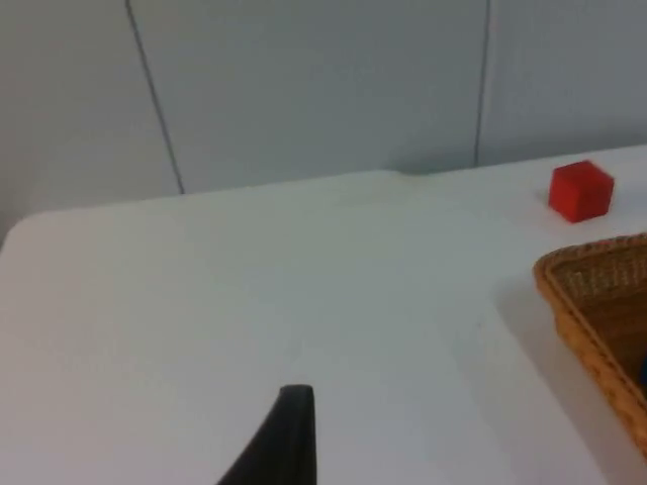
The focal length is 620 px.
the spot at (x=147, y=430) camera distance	53 cm
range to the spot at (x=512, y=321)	60 cm
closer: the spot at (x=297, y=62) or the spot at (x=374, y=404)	the spot at (x=374, y=404)
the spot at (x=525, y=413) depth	52 cm
